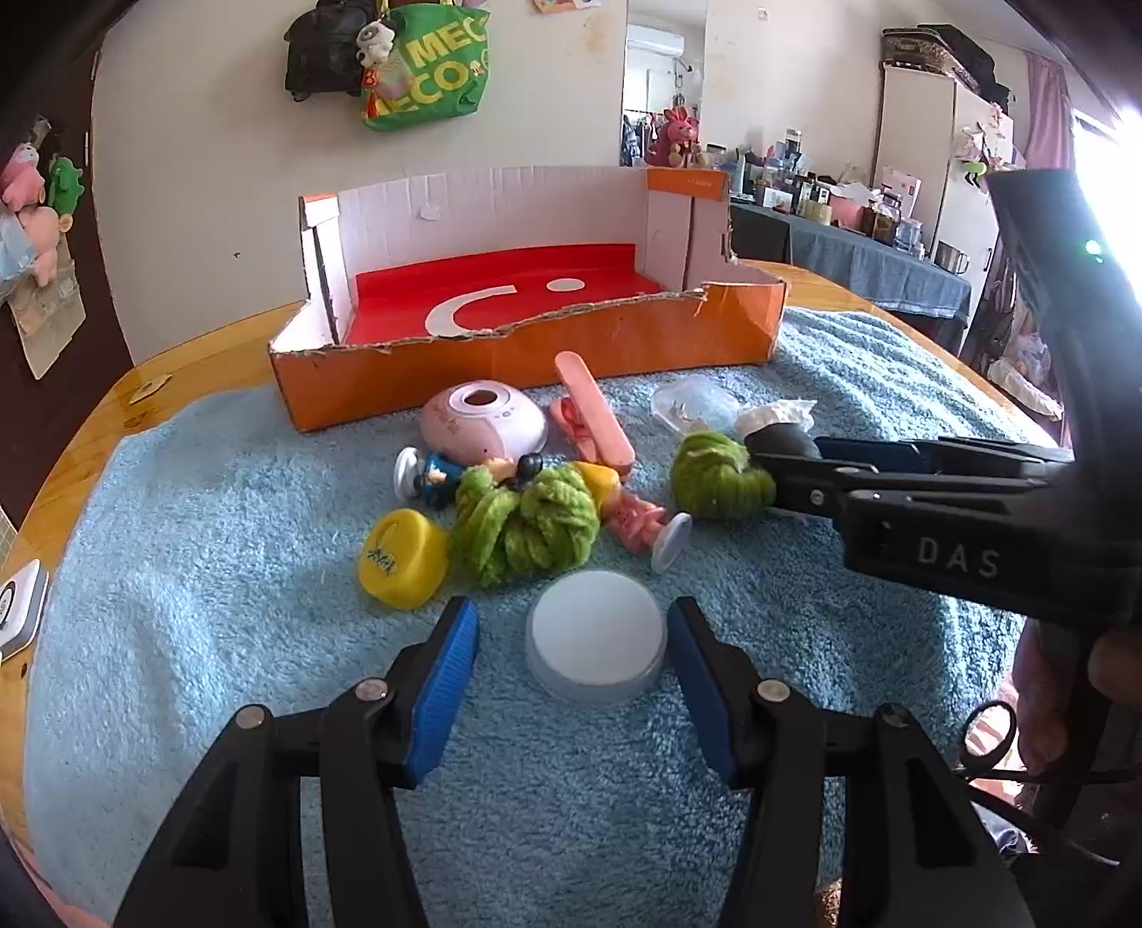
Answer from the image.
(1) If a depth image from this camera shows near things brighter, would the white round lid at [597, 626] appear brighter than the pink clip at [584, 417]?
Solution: yes
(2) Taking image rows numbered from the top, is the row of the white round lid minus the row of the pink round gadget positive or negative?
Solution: positive
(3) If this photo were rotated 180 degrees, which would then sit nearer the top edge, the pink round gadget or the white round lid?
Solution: the white round lid
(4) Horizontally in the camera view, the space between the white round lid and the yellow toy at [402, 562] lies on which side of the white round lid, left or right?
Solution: left
